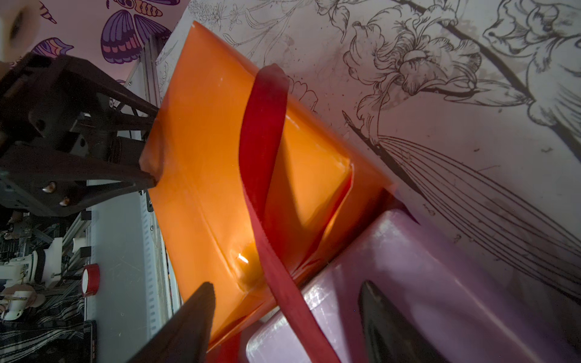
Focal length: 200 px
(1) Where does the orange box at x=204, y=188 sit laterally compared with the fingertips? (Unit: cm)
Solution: left 5.3
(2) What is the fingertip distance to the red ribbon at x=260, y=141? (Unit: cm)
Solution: 6.9
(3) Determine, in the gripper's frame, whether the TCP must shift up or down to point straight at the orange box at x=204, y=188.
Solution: up
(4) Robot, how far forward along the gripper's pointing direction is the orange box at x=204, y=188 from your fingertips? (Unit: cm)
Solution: 5.1
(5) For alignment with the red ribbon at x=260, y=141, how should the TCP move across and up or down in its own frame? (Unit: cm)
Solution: left 1.3 / up 5.8
